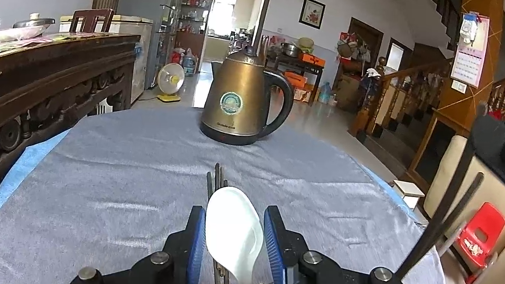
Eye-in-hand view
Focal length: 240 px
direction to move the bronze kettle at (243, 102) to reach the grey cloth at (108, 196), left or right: left
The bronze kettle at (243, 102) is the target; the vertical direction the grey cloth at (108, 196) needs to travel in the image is up.
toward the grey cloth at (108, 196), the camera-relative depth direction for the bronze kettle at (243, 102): closer
